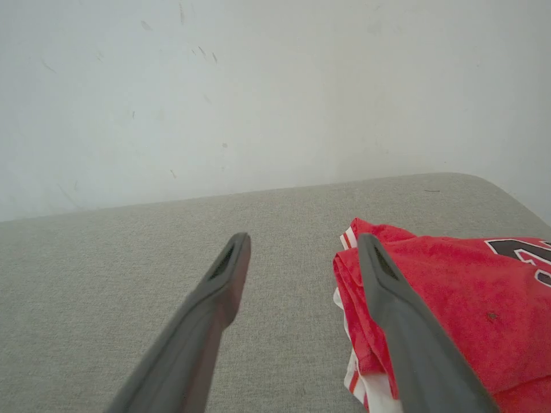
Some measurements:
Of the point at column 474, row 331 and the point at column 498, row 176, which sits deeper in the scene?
Of the point at column 474, row 331 and the point at column 498, row 176, the more distant from the viewpoint is the point at column 498, row 176.
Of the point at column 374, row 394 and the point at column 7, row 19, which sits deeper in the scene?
Of the point at column 374, row 394 and the point at column 7, row 19, the more distant from the viewpoint is the point at column 7, row 19.
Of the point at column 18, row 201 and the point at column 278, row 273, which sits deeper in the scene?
Of the point at column 18, row 201 and the point at column 278, row 273, the more distant from the viewpoint is the point at column 18, row 201.
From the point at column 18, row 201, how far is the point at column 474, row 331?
Taking depth into account, the point at column 18, row 201 and the point at column 474, row 331 are 35.7 in apart.
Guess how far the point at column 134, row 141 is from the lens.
Measured from the camera, the point at column 134, row 141 is 22.9 in away.
